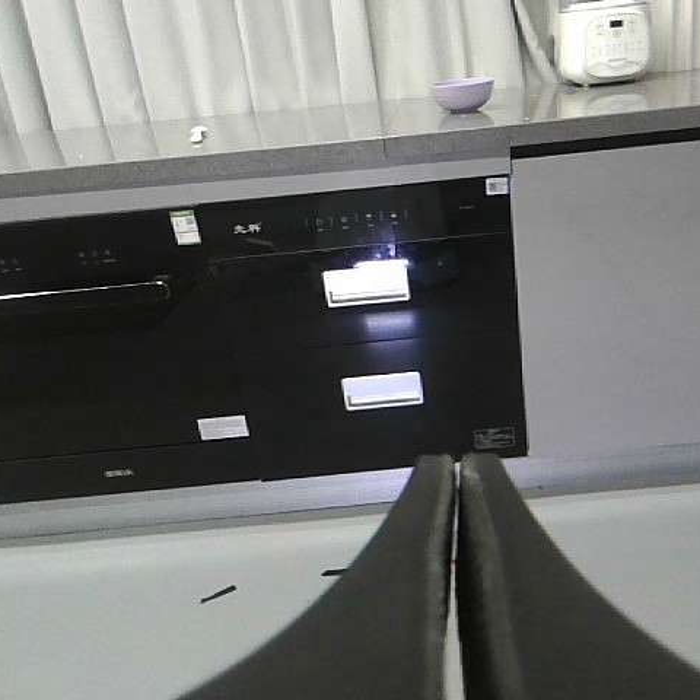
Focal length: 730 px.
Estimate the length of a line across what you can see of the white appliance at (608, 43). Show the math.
Real size ~ 23.4 cm
Opposite edges: (554, 43), (649, 43)
Size in the image = 649 - 554 = 95 px
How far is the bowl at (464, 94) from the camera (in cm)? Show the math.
Real size ~ 11.4 cm
Opposite edges: (434, 97), (490, 92)
Size in the image = sqrt((490 - 434)**2 + (97 - 92)**2) = 56 px
Depth = focal length * real size / size in the image = 730 * 11.4 / 56 = 148.6 cm
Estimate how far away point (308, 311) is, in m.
1.477
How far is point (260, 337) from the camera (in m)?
1.496
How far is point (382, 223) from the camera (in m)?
1.391
